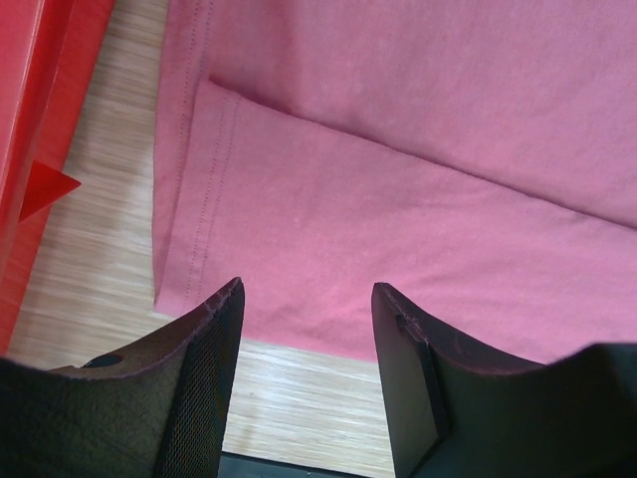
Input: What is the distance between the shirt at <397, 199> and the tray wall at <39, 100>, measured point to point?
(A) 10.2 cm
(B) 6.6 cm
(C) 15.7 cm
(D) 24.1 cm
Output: (C) 15.7 cm
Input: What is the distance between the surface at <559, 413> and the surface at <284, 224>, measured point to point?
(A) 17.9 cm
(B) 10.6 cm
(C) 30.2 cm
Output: (A) 17.9 cm
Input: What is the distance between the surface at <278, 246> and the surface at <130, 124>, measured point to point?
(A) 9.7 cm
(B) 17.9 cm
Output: (A) 9.7 cm
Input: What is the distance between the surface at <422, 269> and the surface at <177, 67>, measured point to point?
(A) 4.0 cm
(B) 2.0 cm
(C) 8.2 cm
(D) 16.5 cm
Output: (D) 16.5 cm
